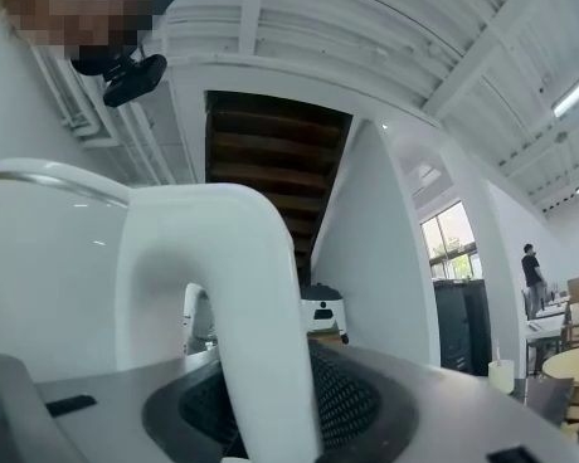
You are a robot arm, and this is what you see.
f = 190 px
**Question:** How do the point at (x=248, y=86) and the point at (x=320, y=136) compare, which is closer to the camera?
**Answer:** The point at (x=248, y=86).

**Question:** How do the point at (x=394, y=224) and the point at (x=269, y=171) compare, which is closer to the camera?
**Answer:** The point at (x=394, y=224).

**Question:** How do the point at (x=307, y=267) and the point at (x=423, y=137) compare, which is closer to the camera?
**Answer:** The point at (x=423, y=137).

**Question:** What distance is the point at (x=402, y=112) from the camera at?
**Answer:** 1.42 meters.

